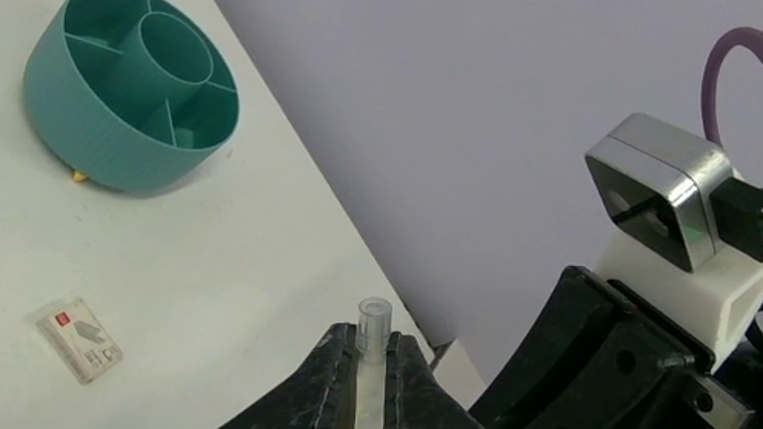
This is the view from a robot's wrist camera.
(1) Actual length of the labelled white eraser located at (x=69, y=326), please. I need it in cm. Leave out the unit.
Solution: 5.4
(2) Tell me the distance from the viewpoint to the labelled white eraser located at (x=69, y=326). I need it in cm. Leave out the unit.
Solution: 41.8
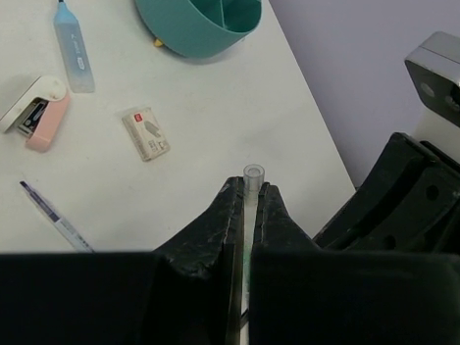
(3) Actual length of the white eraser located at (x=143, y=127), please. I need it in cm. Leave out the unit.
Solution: 5.5
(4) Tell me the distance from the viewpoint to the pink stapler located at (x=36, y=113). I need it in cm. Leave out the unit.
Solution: 33.8
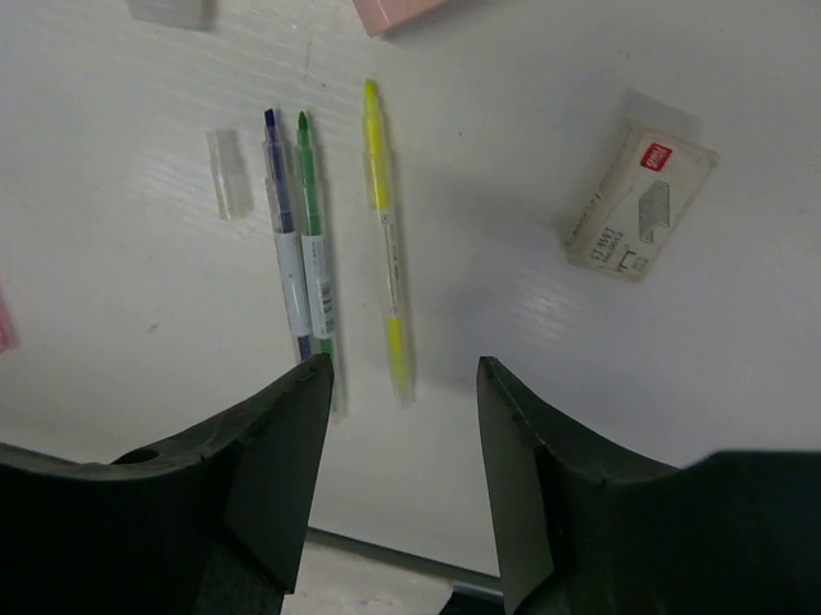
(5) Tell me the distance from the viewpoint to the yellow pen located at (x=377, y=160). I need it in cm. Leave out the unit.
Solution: 18.7
